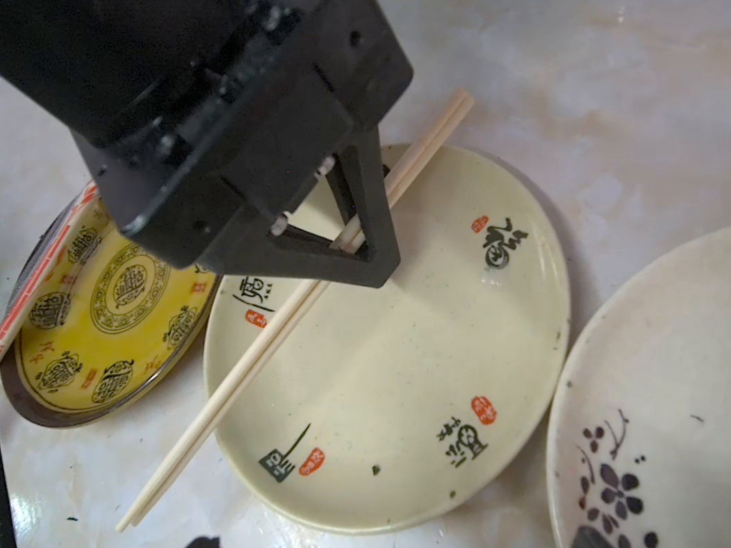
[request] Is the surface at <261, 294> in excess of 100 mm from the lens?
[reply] yes
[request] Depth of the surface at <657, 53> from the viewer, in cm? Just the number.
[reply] 20.5
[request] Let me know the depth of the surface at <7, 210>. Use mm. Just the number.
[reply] 373
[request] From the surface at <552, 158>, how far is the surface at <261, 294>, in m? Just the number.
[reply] 0.144
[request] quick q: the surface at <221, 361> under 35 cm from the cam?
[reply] yes
